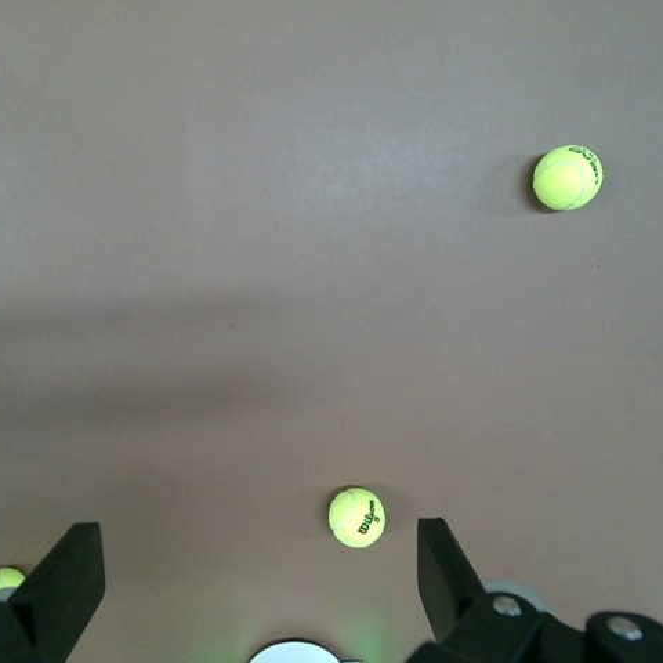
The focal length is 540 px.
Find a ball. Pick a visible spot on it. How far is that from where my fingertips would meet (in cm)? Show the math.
Where the fingertips would meet: pixel (260, 528), depth ≈ 16.4 cm
Ball: pixel (567, 178), depth ≈ 54.4 cm
Ahead = object depth − fingertip depth = 54.4 − 16.4 = 38.0 cm
Right of the fingertips ≈ 28.8 cm
Down from the fingertips ≈ -21.9 cm
Straight-line distance = √(ahead² + right² + down²) = √(38.0² + 28.8² + (-21.9)²) = 52.5 cm
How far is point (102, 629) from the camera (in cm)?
71.6
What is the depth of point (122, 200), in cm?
59.8
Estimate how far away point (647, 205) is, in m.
0.600
